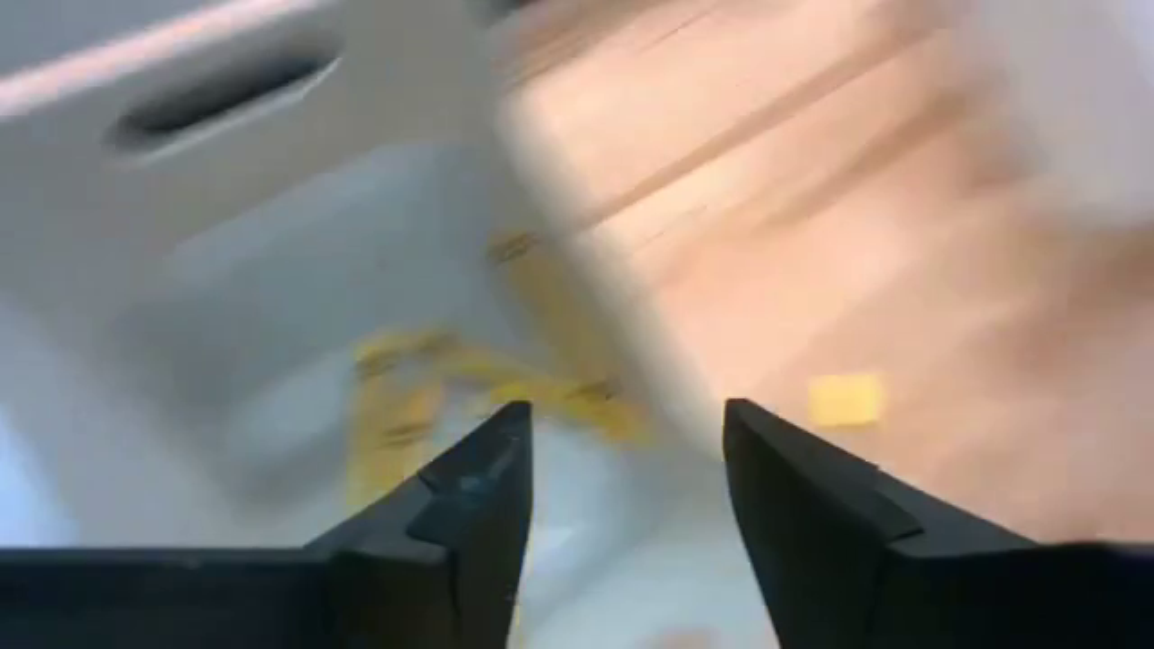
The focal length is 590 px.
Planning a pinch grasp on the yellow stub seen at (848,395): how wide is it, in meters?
0.022 meters

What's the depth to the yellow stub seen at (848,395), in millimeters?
250 millimeters

